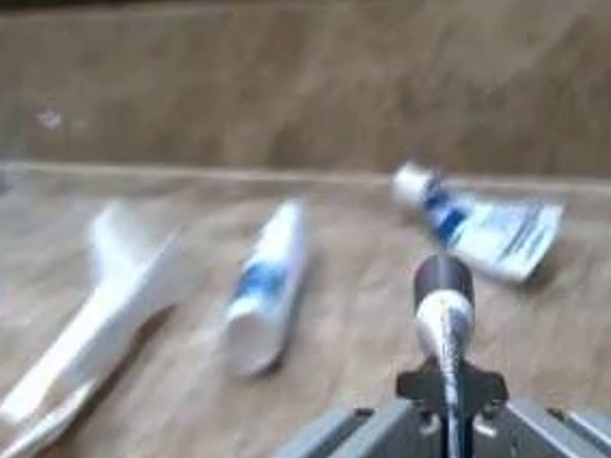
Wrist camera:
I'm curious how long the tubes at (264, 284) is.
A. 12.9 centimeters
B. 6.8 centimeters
A.
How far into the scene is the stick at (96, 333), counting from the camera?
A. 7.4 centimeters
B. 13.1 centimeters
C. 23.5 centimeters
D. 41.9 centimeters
D.
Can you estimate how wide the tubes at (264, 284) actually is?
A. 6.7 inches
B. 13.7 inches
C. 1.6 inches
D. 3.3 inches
C.
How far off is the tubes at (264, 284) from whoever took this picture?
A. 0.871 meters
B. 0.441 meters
B.
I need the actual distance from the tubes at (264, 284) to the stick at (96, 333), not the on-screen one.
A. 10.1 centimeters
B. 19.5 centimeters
A.
